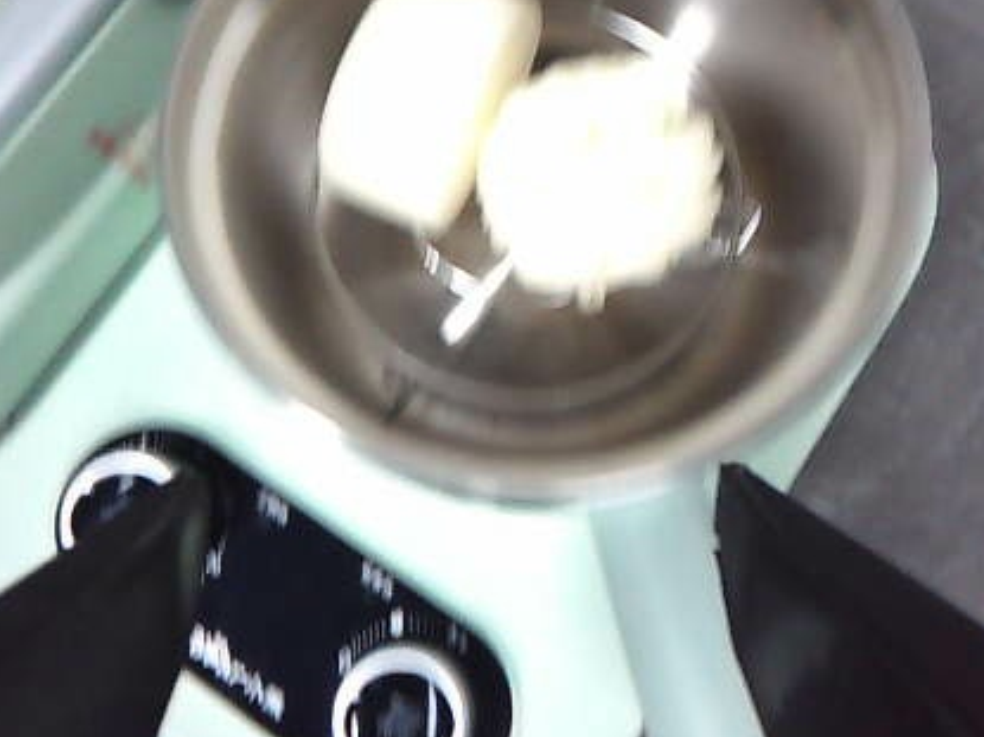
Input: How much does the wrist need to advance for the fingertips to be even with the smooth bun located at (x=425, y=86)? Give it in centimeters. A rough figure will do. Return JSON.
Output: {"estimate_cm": 13}
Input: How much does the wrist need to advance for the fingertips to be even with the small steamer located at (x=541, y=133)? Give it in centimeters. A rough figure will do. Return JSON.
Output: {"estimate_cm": 12}
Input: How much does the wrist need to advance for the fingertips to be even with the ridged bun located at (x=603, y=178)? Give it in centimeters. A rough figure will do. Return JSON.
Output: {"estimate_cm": 11}
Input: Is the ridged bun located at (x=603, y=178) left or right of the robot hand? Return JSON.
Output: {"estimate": "right"}
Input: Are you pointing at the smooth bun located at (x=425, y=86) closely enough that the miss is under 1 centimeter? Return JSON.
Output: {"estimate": false}
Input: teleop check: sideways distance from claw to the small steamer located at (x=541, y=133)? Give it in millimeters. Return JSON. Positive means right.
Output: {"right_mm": 18}
